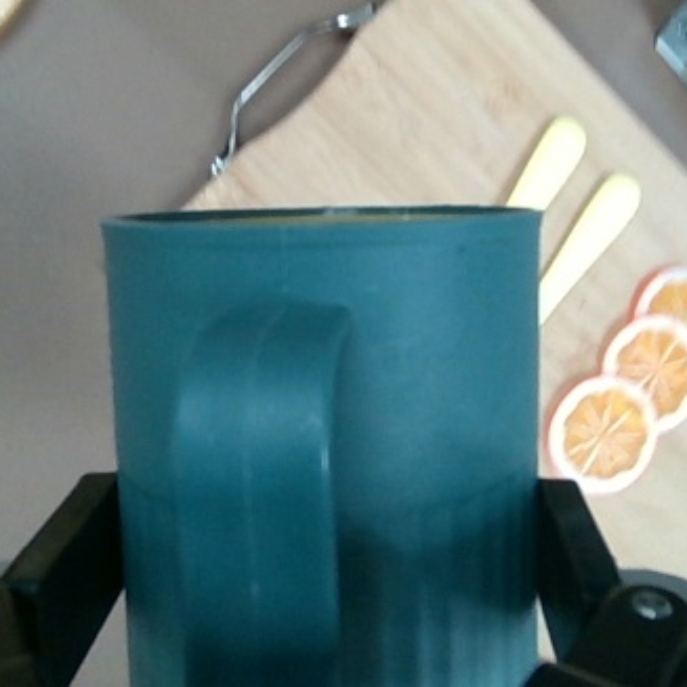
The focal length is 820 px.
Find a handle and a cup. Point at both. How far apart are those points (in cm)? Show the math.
Handle: at (263, 366), depth ≈ 10.1 cm
Cup: at (324, 370), depth ≈ 10.2 cm
Difference in the image plane ≈ 0.7 cm
Depth difference = 10.2 - 10.1 = 0.1 cm
Total distance = √(difference in the image plane² + depth difference²) = √(0.7² + 0.1²) = 0.7 cm
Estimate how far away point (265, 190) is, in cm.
36.0
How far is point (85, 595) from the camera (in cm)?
13.3
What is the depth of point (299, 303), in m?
0.112
